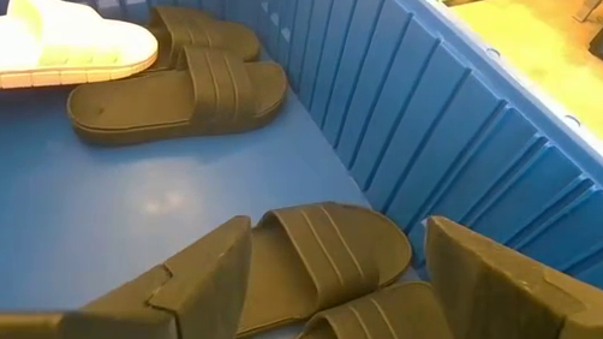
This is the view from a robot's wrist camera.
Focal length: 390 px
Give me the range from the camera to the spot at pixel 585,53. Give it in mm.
Roughly 2320 millimetres.
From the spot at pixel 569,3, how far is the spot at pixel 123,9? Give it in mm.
Looks like 3208 millimetres.
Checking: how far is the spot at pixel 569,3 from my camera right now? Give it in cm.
Approximately 269.5 centimetres.
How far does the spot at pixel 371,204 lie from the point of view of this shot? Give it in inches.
15.4 inches from the camera.
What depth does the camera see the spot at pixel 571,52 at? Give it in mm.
Maybe 2310 millimetres.
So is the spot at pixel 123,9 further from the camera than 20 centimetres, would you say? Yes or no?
Yes
